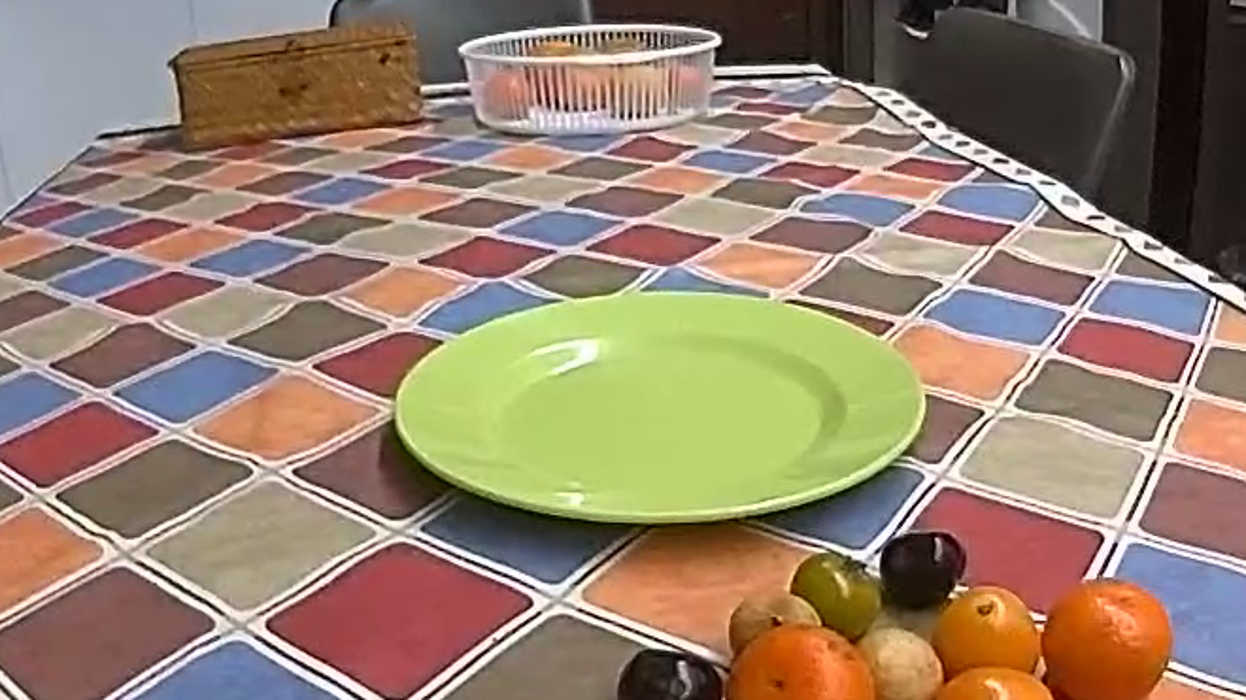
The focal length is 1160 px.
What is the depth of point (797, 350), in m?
0.518
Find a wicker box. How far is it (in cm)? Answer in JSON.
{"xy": [346, 72], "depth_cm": 113.1}
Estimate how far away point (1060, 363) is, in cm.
52.0
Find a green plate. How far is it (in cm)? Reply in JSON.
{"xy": [639, 404], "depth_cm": 49.9}
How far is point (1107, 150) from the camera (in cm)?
77.6
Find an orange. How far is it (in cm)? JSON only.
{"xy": [1101, 634], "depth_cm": 29.2}
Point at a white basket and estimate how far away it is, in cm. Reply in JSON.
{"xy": [544, 82], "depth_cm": 104.5}
